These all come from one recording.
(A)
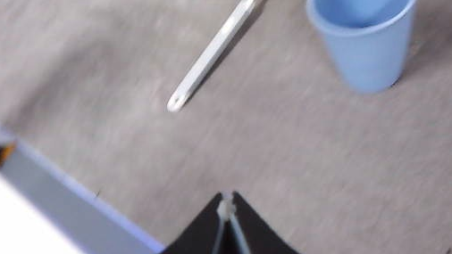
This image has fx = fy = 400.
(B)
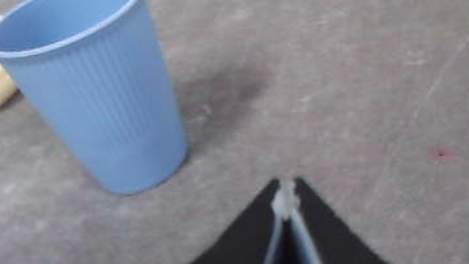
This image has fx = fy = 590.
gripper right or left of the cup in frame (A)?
Left.

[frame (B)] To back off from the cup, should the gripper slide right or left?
Right.

